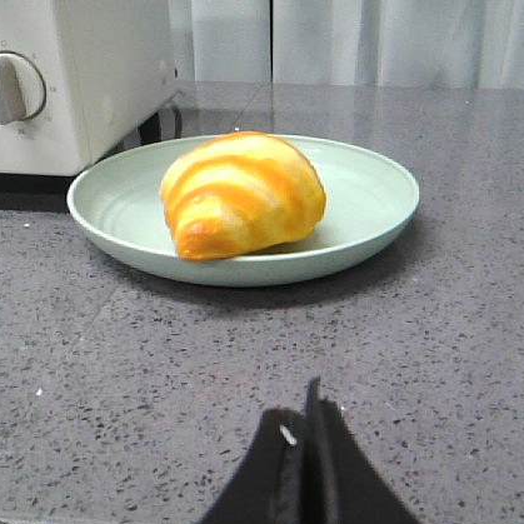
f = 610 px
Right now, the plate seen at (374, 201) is 278mm from the gripper tips.
